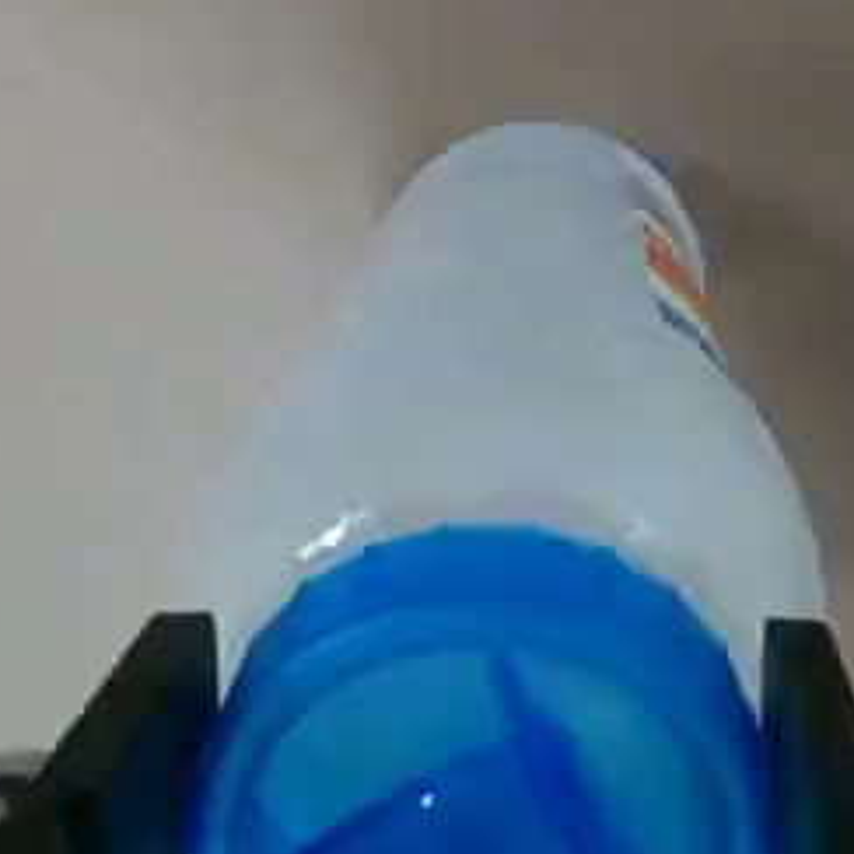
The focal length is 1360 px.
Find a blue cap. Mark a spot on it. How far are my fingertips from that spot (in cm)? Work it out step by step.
Where the fingertips would meet: at (494, 670), depth ≈ 15.6 cm
Blue cap: at (477, 831), depth ≈ 11.9 cm
Forward = object depth − fingertip depth = 11.9 − 15.6 = -3.7 cm
Right of the fingertips ≈ 0.0 cm
Down from the fingertips ≈ 0.2 cm
Total distance = √(forward² + right² + down²) = √((-3.7)² + 0.0² + 0.2²) = 3.7 cm
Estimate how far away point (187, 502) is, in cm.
39.1
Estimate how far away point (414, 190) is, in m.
0.336
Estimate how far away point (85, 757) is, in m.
0.115
